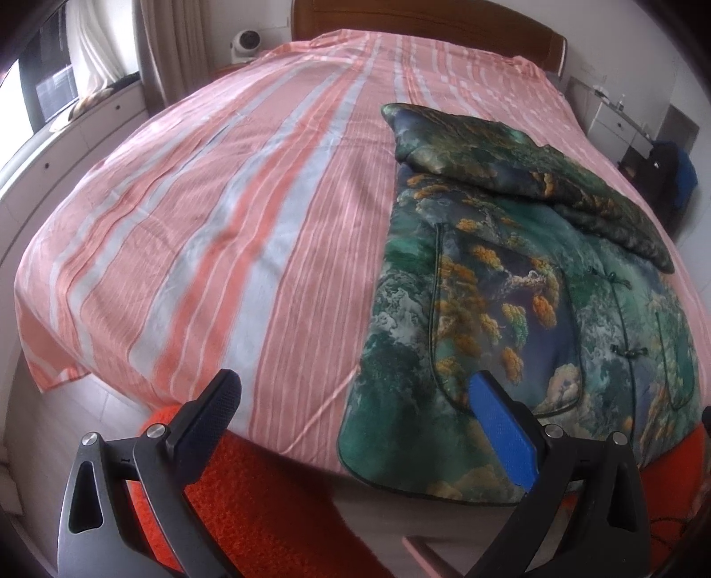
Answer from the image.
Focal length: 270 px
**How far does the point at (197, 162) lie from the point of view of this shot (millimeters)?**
313 millimeters

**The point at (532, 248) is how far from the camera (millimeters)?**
219 millimeters

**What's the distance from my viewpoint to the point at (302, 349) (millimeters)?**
189 millimeters

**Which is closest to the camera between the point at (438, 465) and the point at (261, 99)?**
the point at (438, 465)

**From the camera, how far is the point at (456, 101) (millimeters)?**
583 millimeters

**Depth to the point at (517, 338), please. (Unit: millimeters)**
173 millimeters

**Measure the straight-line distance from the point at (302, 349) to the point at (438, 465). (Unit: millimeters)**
119 millimeters

